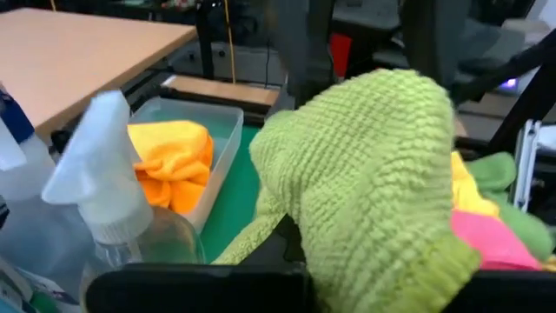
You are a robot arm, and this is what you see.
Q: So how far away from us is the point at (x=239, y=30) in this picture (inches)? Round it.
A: Depth: 105 in.
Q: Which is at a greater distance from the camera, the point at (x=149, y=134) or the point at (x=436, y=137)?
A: The point at (x=149, y=134) is further away.
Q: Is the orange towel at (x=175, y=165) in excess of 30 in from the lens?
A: no
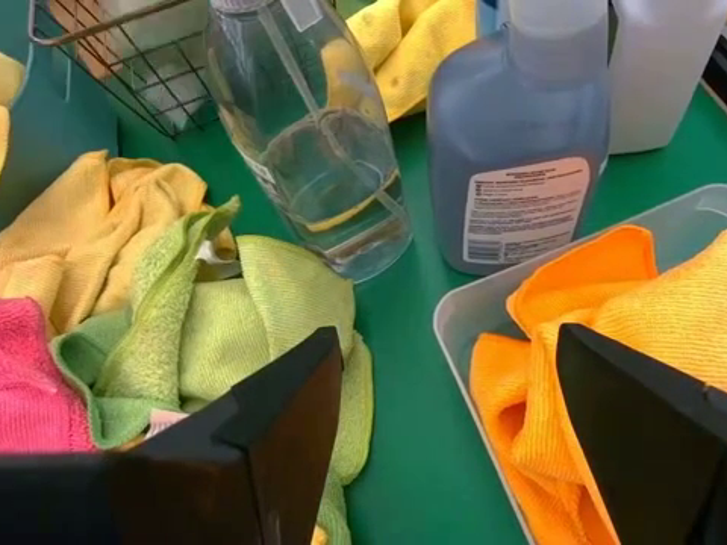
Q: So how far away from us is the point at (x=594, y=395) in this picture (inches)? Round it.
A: Depth: 3 in.
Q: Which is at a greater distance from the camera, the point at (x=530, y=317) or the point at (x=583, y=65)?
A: The point at (x=530, y=317) is further away.
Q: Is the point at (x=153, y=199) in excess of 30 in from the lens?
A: no
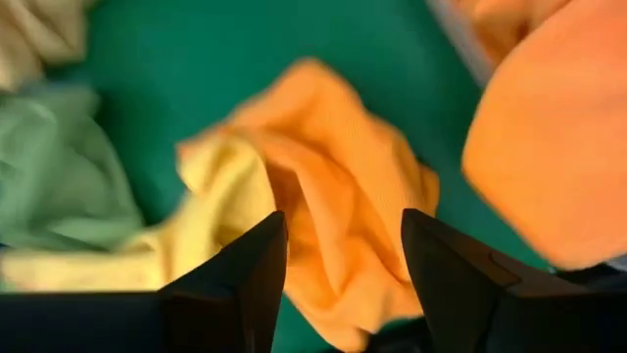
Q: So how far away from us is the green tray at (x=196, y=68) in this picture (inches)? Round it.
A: Depth: 10 in.
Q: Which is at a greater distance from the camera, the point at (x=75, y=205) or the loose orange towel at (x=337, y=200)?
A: The point at (x=75, y=205) is further away.
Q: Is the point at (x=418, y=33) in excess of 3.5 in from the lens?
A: yes
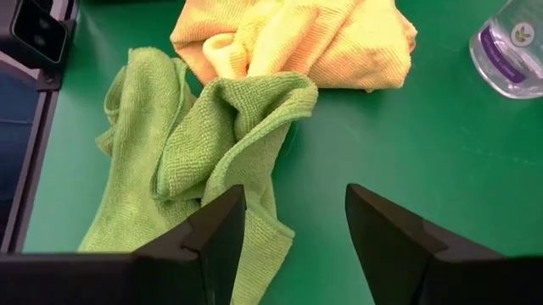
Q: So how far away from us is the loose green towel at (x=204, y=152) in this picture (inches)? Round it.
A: Depth: 6 in.
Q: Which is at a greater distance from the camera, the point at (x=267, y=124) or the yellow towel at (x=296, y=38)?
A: The yellow towel at (x=296, y=38) is further away.
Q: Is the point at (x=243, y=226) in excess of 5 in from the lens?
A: no
